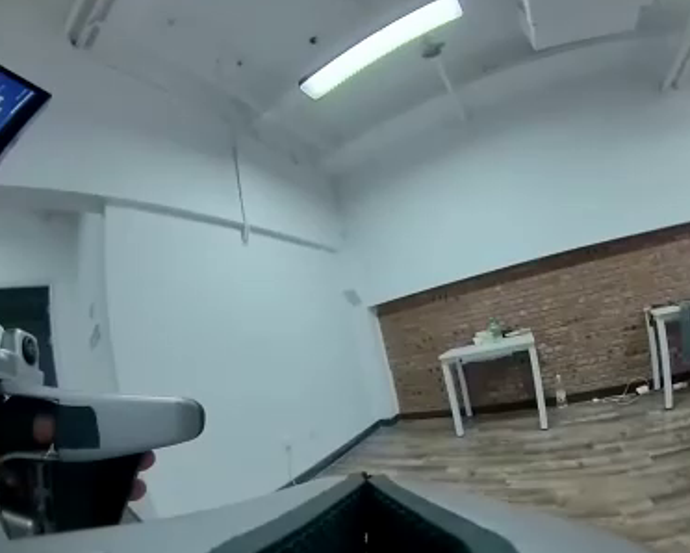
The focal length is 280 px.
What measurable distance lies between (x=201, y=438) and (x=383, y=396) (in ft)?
6.91

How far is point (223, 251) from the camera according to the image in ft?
6.83

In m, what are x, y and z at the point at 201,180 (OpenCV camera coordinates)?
(-1.103, -0.767, 2.090)

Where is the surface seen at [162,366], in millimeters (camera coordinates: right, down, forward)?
(-1085, 482, 1444)

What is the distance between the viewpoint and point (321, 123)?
9.621 feet

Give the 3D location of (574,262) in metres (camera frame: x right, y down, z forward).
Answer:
(2.120, -0.224, 2.190)

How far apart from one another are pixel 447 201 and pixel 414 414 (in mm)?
2406

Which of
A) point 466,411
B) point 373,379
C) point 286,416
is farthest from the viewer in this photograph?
point 373,379

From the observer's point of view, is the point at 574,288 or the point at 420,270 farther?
the point at 420,270

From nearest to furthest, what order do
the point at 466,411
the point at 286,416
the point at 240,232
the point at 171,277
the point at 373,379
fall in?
the point at 171,277 → the point at 286,416 → the point at 240,232 → the point at 466,411 → the point at 373,379

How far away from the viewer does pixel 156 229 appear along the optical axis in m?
1.71

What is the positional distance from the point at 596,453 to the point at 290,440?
2.20m

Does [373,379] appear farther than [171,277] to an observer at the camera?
Yes

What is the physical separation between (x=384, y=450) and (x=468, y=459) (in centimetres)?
84.7

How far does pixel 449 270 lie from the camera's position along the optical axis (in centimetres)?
275.5

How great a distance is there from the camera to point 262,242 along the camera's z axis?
7.967ft

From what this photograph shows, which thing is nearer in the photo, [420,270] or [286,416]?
[286,416]

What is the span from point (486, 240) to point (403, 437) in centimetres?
212.0

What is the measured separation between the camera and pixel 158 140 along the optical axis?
6.171 ft

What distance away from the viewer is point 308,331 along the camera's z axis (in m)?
2.53

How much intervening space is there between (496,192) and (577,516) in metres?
2.69

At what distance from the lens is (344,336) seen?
291.7cm

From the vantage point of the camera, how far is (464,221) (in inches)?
107.24
